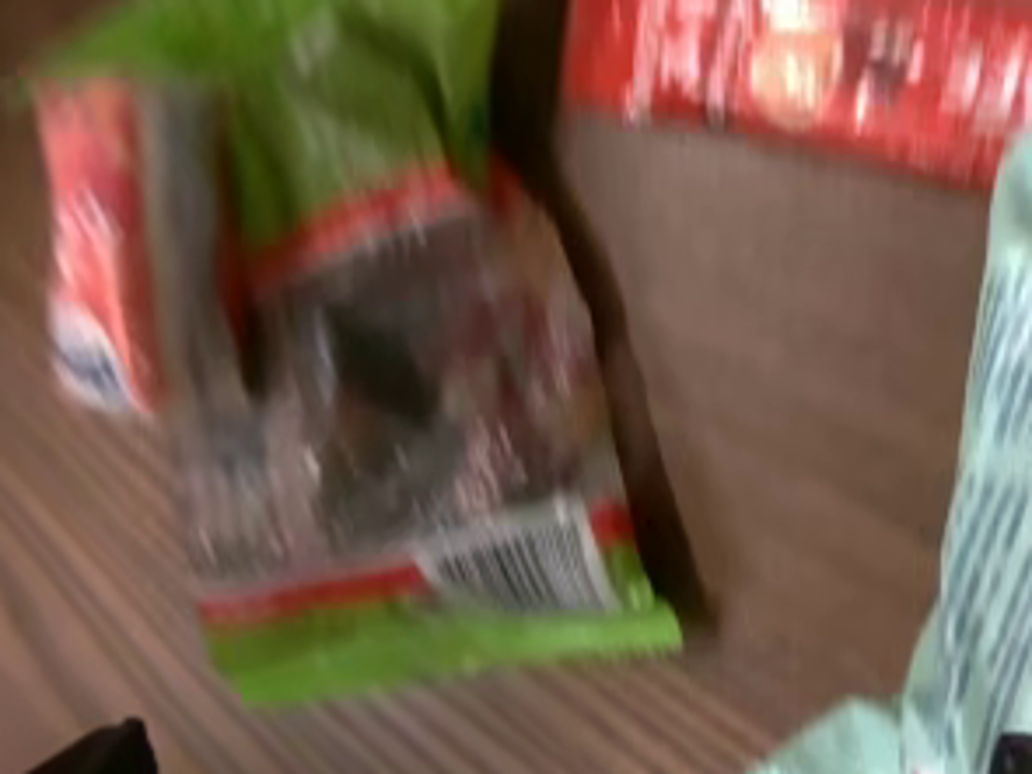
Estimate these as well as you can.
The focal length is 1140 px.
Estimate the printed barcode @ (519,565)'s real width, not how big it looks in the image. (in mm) 18
